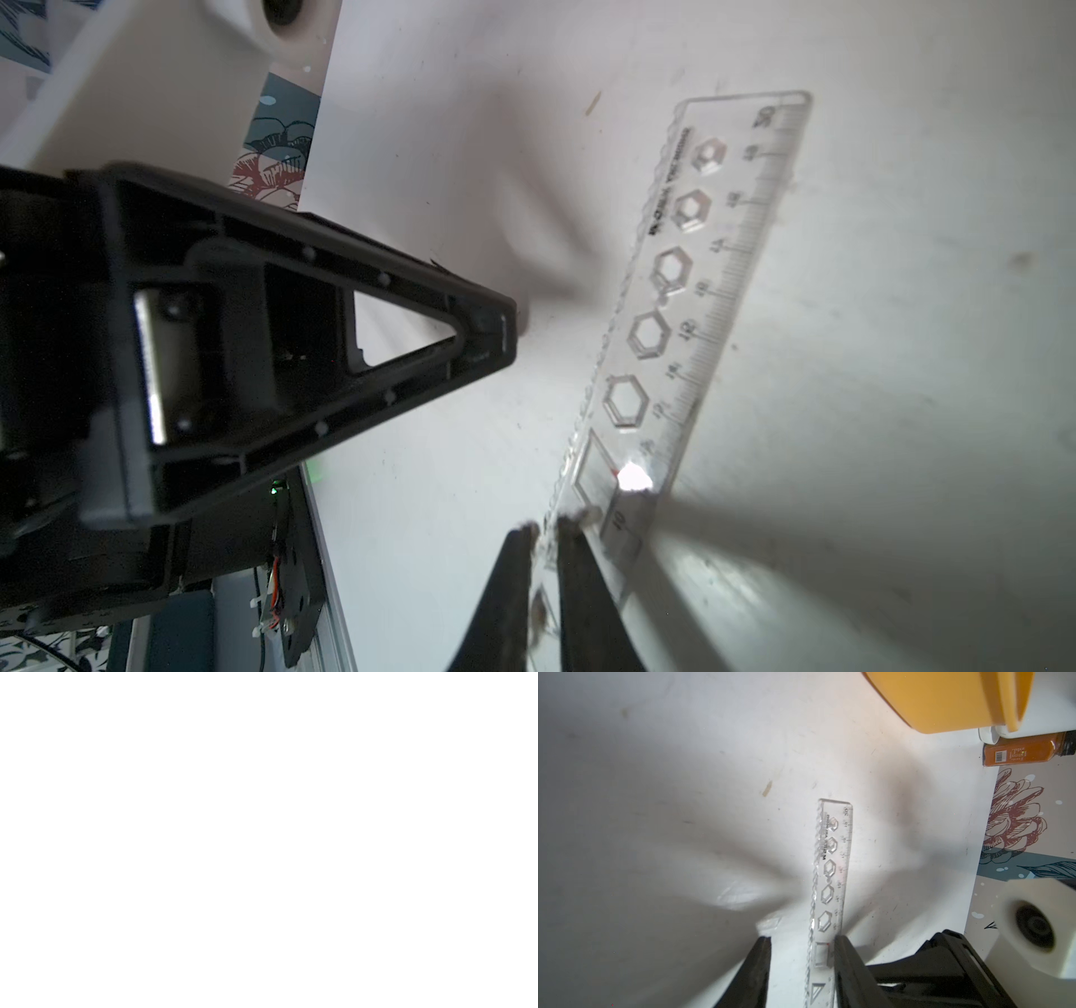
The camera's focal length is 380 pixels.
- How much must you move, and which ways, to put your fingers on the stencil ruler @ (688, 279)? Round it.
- right: 4 cm; up: 6 cm; forward: 2 cm
